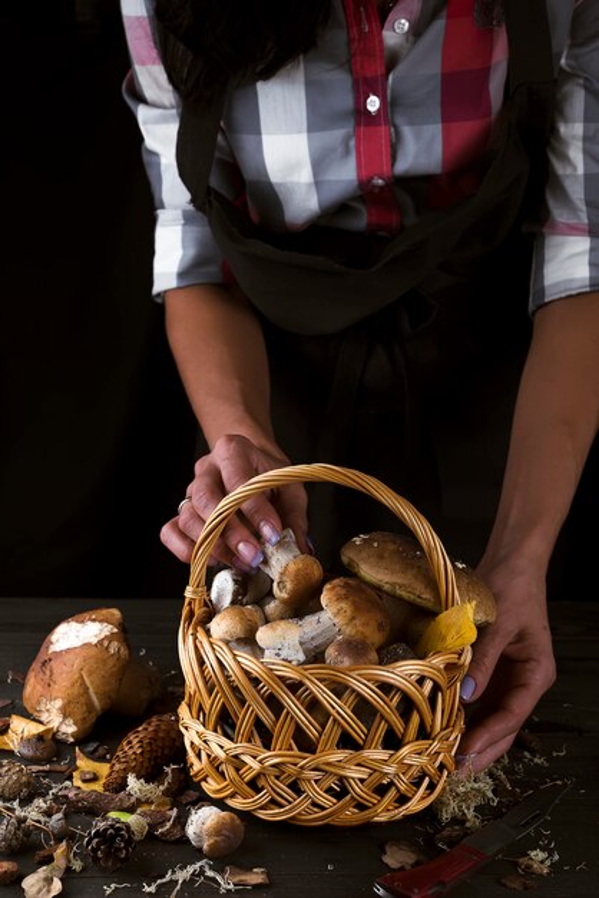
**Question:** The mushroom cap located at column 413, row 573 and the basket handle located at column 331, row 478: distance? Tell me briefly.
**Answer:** Just about 0.10 m.

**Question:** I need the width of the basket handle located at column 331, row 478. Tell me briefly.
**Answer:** Around 0.17 m across.

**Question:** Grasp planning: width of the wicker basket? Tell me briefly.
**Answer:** 0.23 m

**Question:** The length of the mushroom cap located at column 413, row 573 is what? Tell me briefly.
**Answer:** Somewhere around 0.13 m.

